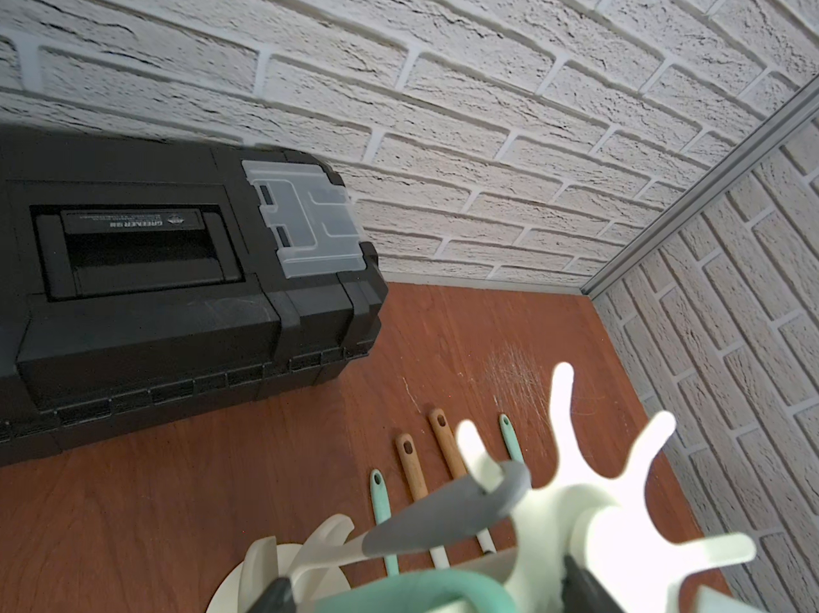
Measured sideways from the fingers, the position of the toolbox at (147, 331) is 20.4 cm left.
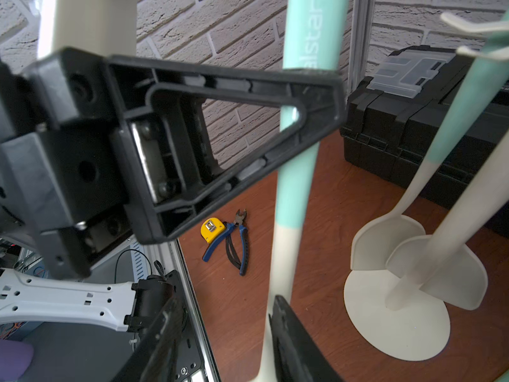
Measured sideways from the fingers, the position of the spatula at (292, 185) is 2.4 cm right.
